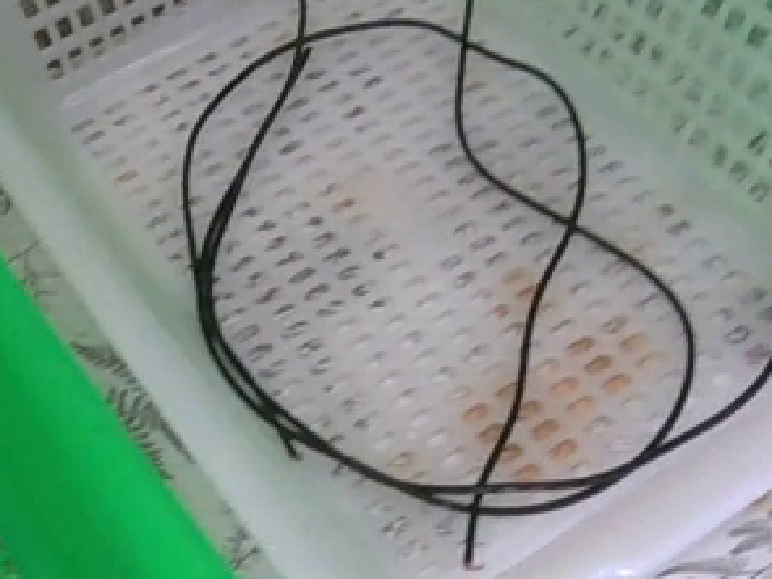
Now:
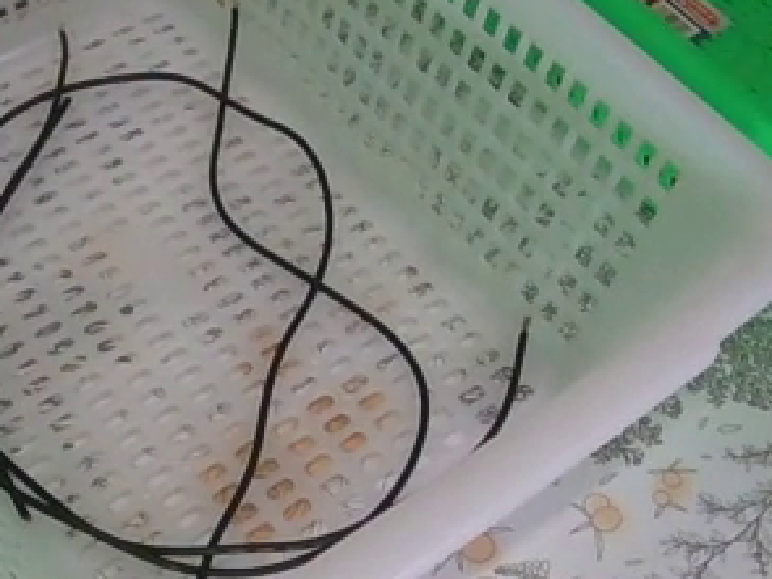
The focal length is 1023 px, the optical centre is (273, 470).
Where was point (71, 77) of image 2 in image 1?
[310, 27]
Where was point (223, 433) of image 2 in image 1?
[483, 375]
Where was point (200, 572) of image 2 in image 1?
[472, 510]
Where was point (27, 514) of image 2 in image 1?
[296, 453]
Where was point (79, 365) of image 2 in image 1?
[335, 310]
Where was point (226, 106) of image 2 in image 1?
[467, 49]
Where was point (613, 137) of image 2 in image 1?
out of view
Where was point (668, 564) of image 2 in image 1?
out of view
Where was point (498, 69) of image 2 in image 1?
out of view
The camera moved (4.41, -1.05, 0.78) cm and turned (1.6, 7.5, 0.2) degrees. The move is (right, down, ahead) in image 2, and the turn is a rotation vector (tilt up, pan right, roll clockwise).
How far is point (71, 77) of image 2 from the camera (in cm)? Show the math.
Same point in image 1: (310, 27)
Lens distortion: small
Corrected for the turn = (310, 27) rotated by (-1.6, -7.5, -0.2) degrees = (175, 59)
Disparity in x = 175 − 71 = 104 px
Pixels from centre = 175 − 273 = -98 px
Depth = (focal length × move right − pixels from centre × move ahead) / disparity = (1023 × 4.41 − (-98) × 0.78) / 104 = (4511.43 − (-76.44)) / 104 = 4587.87 / 104 = 44.1 cm
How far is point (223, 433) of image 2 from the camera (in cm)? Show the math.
Same point in image 1: (483, 375)
Lens distortion: small
Corrected for the turn = (483, 375) rotated by (-1.6, -7.5, -0.2) degrees = (346, 405)
Disparity in x = 346 − 223 = 123 px
Pixels from centre = 346 − 273 = 73 px
Depth = (focal length × move right − pixels from centre × move ahead) / disparity = (1023 × 4.41 − 73 × 0.78) / 123 = (4511.43 − 56.94) / 123 = 4454.49 / 123 = 36.2 cm
